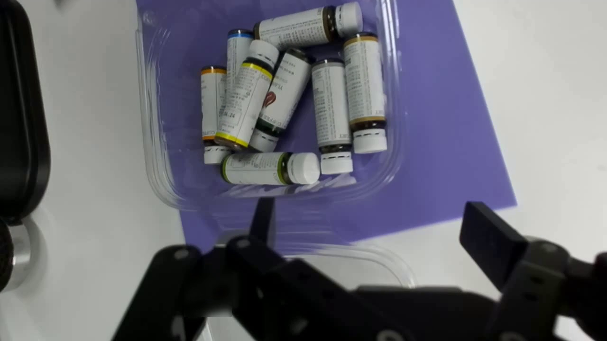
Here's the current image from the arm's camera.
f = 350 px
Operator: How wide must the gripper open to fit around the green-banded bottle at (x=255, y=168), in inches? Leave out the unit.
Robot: 0.9
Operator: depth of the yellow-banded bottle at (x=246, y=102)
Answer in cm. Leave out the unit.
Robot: 24.3
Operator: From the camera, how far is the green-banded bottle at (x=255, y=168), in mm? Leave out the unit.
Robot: 252
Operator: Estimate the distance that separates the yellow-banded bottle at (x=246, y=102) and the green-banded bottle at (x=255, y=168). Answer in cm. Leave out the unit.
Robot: 4.7
